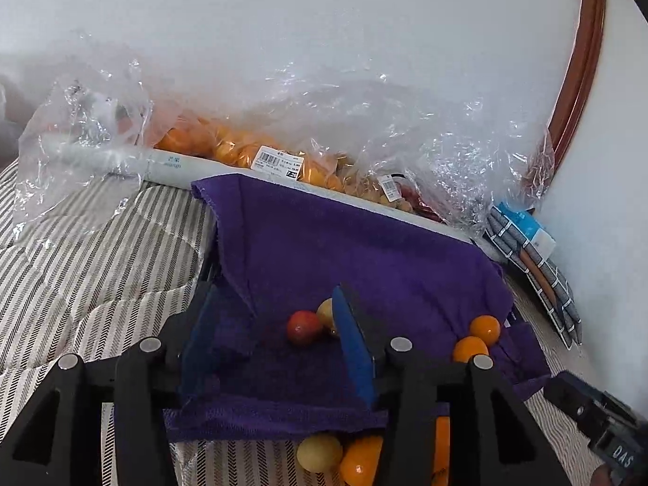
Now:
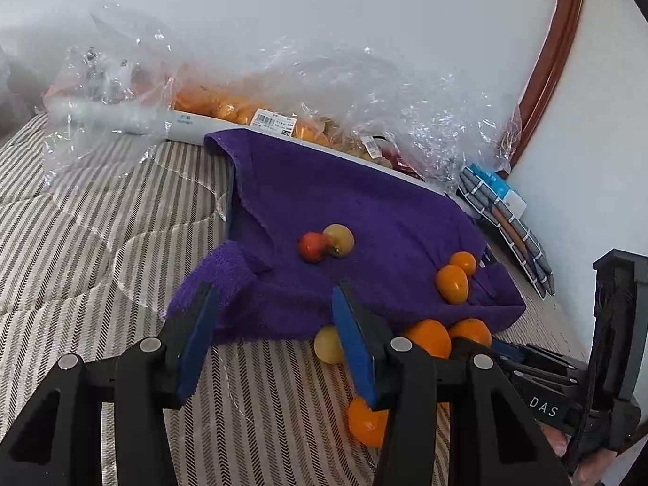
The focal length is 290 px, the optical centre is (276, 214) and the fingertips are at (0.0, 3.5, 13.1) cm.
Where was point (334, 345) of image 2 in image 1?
[323, 453]
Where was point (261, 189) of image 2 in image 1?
[252, 248]
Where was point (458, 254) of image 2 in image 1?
[481, 319]
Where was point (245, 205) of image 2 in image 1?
[225, 274]
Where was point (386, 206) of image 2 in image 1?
[401, 260]
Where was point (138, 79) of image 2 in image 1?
[122, 116]
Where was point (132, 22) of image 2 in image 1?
[104, 55]
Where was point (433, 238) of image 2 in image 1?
[453, 293]
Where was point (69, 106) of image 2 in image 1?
[41, 150]
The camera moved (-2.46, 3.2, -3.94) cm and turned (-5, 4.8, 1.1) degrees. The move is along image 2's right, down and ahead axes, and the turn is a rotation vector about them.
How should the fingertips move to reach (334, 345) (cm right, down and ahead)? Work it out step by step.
Match in image 1: (323, 453)
Lens distortion: too large to triangulate
Depth by eye ~ 15.4 cm
Right of the camera ~ 3.4 cm
Down from the camera ~ 7.6 cm
Offset = (right, down, depth) - fingertips = (3.4, 7.6, 15.4) - (0.0, 3.5, 13.1) = (3.4, 4.1, 2.3) cm
Is that point where the fingertips would close? no
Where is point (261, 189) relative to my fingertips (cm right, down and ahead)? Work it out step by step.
Match in image 1: (252, 248)
Lens distortion: small
Without the rotation = (252, 248) rotated by (5, -4.8, -1.1) degrees = (228, 223)
Shift in y = 223 - 189 = 34 px
Pixels from centre = 223 - 214 = 9 px
Depth = (focal length * move down - pixels from centre * move ahead) / shift = (290 * 3.2 - 9 * (-3.94)) / 34 = (928 - (-35.46)) / 34 = 963.46 / 34 = 28.3 cm
Right of the camera = (x - centre x) * depth / focal length = (261 - 276) * 28.3 / 290 = -1.5 cm
Down from the camera = (y - centre y) * depth / focal length = (189 - 214) * 28.3 / 290 = -2.4 cm
Offset = (right, down, depth) - fingertips = (-1.5, -2.4, 28.3) - (0.0, 3.5, 13.1) = (-1.5, -5.9, 15.2) cm
Is that point where the fingertips would close? no
